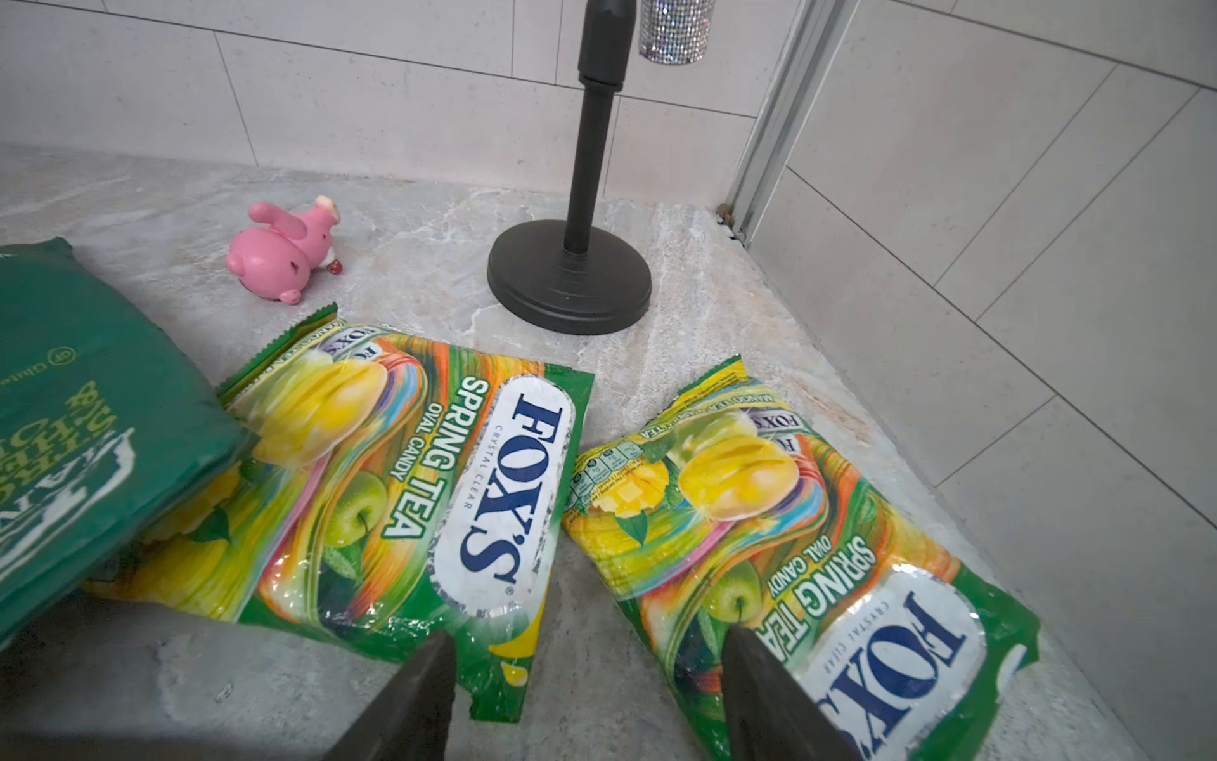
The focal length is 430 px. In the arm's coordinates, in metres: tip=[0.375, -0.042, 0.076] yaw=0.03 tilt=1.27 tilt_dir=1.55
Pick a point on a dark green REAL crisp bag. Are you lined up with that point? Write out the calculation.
Dark green REAL crisp bag: at (99, 403)
Going straight down, the gripper lands at: (552, 724)
Offset right in the image ≈ -0.170 m
Offset up in the image ≈ 0.082 m
Image right, in the arm's axes = (cos(yaw), sin(yaw)) = (cos(0.03), sin(0.03)) = (1.000, 0.030)
Image up, in the arm's axes = (-sin(yaw), cos(yaw)) = (-0.030, 1.000)
Move = offset right × image right + offset up × image up = -0.170 × (1.000, 0.030) + 0.082 × (-0.030, 1.000) = (-0.172, 0.077) m
Target = tip + move = (0.375, -0.042) + (-0.172, 0.077) = (0.203, 0.035) m
Distance to move = √((-0.172)² + 0.077²) = 0.188 m
Lined up (within 0.02 m)? 0.188 ≥ 0.02, so no
